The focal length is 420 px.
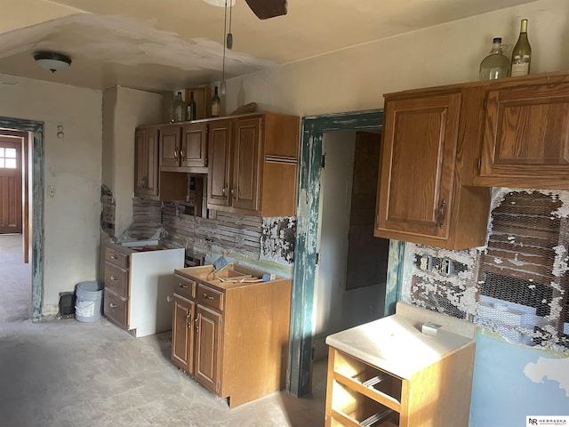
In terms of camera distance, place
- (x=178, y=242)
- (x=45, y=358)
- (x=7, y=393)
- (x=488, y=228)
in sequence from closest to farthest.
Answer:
1. (x=488, y=228)
2. (x=7, y=393)
3. (x=45, y=358)
4. (x=178, y=242)

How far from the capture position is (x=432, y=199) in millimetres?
1919

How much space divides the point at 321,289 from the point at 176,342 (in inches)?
48.3

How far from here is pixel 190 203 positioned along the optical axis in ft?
13.7

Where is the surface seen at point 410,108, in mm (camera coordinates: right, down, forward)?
(592, -496, 1992)

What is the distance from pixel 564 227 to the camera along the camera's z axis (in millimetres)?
1813

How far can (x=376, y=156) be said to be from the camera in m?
3.88

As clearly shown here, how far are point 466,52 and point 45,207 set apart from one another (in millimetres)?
3941

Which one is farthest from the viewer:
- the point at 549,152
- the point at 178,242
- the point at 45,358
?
the point at 178,242

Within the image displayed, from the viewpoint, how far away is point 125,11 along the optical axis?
86.9 inches

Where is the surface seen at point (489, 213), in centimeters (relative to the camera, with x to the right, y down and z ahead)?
(99, 0, 204)

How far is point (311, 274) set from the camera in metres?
3.04

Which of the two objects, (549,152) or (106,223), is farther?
(106,223)

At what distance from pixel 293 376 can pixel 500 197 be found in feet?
6.40

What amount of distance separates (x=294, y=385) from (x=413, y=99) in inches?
86.6

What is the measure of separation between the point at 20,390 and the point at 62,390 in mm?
278

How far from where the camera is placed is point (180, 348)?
322cm

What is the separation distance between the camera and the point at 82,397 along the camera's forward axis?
2.90 metres

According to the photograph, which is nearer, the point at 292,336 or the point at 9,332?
the point at 292,336

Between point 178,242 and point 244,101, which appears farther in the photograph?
point 178,242

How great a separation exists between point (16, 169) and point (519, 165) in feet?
34.2

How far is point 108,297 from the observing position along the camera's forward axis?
13.8 feet

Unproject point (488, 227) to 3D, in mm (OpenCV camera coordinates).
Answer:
(988, 67, 2049)
